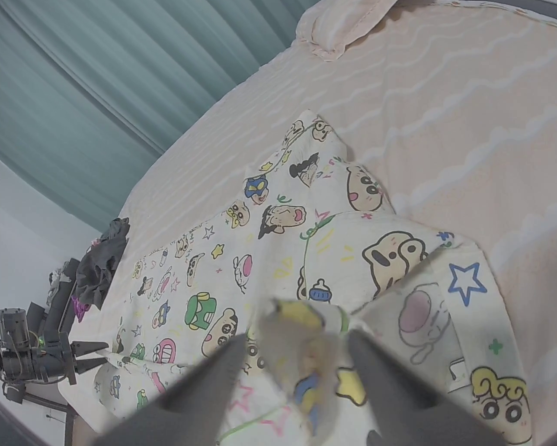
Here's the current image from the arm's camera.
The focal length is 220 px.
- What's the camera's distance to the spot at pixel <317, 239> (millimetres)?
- About 170 millimetres
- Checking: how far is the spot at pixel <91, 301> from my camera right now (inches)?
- About 24 inches
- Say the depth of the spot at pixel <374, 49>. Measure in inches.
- About 14 inches
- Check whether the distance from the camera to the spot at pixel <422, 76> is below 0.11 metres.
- No
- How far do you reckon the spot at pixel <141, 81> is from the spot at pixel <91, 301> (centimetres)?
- About 143 centimetres
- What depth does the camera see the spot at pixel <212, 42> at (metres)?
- About 1.13 metres
